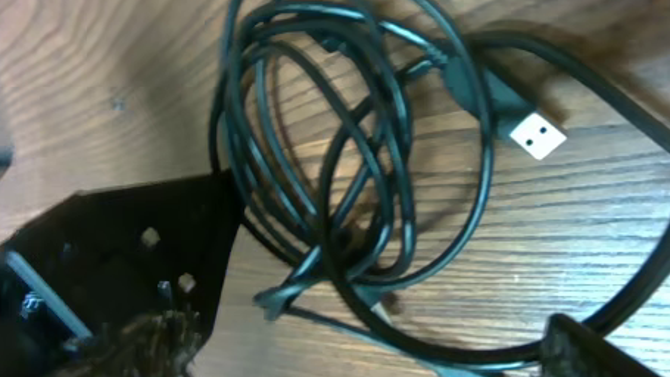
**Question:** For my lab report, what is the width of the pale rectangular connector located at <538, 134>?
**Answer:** 1.4 centimeters

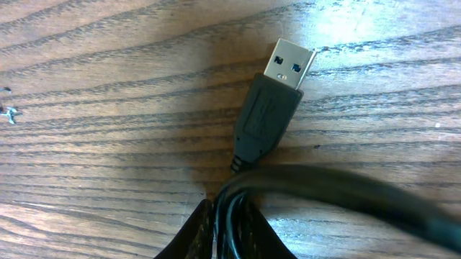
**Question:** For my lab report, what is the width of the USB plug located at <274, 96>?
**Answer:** 1.6 centimeters

